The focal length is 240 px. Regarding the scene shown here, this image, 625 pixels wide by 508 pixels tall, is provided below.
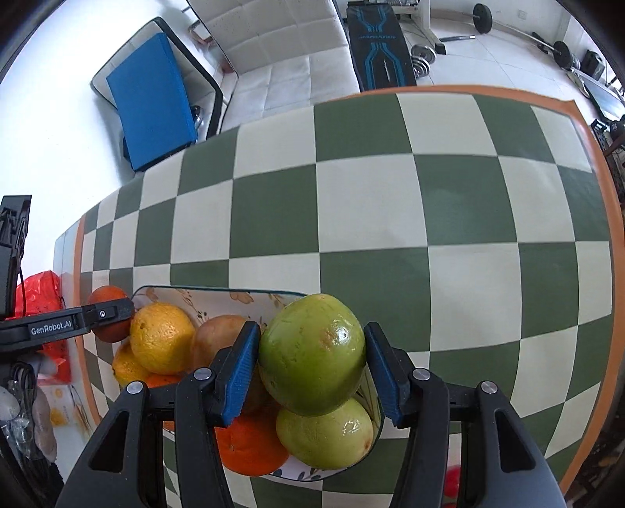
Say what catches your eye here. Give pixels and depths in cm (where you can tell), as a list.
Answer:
- green fruit [313, 352]: 9.1 cm
- plate [219, 293]: 16.9 cm
- weight bench [379, 43]
- white sofa [293, 59]: 57.3 cm
- red plastic bag [39, 289]
- blue-cushioned chair [152, 102]: 50.8 cm

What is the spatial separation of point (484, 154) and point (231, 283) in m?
0.243

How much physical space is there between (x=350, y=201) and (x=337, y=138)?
6.0 centimetres

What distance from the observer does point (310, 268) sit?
179 mm

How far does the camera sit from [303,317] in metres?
0.098

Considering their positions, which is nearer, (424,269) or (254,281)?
(424,269)

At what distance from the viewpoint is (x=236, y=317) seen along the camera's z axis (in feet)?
0.464

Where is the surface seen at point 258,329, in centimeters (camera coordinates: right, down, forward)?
(-2.5, 3.1, 11.0)

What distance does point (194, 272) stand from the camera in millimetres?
211

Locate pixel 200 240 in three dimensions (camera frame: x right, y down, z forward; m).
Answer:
(-0.104, -0.024, 0.212)

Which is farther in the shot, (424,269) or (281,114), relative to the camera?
(281,114)

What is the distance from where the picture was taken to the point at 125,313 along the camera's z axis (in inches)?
6.06

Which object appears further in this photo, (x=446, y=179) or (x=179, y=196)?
(x=179, y=196)

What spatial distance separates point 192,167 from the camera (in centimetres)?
22.7

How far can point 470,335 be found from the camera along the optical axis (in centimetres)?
14.0

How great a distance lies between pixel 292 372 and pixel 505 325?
15.8cm

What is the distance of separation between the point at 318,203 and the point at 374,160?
0.185ft

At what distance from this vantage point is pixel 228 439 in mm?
124
